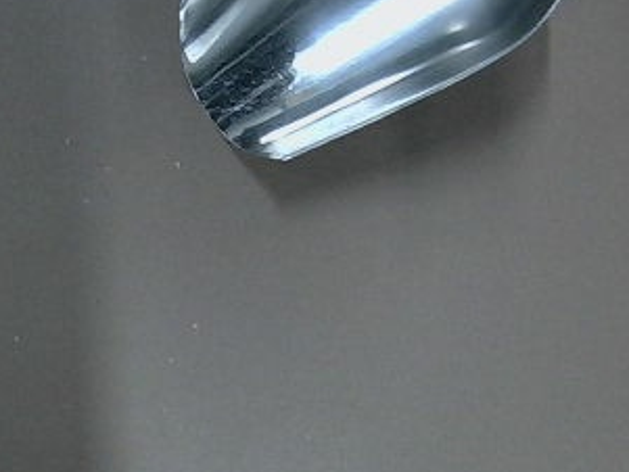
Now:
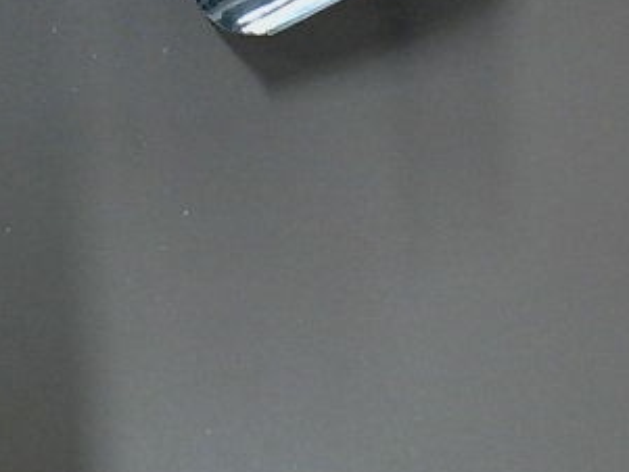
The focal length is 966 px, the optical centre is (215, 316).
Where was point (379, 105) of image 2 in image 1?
[391, 224]
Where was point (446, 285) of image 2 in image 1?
[454, 404]
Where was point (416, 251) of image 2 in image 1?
[425, 370]
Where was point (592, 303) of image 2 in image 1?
[599, 426]
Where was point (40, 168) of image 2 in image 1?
[50, 278]
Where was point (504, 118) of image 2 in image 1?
[516, 240]
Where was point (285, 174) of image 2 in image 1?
[295, 290]
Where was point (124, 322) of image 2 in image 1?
[131, 434]
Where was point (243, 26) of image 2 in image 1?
[257, 147]
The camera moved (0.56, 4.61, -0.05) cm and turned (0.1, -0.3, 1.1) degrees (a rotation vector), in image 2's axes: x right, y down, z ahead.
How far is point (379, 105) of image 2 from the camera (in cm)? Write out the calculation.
In image 1: (391, 224)
Lens distortion: small
Without the rotation = (391, 224) rotated by (-0.1, 0.3, -1.1) degrees = (394, 222)
Parallax in y = 222 - 105 = 117 px
Pixels from centre = 222 - 316 = -94 px
Depth = (focal length × move down - pixels from centre × move ahead) / parallax = (966 × 4.61 - (-94) × (-0.05)) / 117 = (4453.26 - 4.7) / 117 = 4448.56 / 117 = 38.0 cm
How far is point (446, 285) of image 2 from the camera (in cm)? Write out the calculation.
In image 1: (454, 404)
Lens distortion: small
Without the rotation = (454, 404) rotated by (-0.1, 0.3, -1.1) degrees = (461, 401)
Parallax in y = 401 - 285 = 116 px
Pixels from centre = 401 - 316 = 85 px
Depth = (focal length × move down - pixels from centre × move ahead) / parallax = (966 × 4.61 - 85 × (-0.05)) / 116 = (4453.26 - (-4.25)) / 116 = 4457.51 / 116 = 38.4 cm
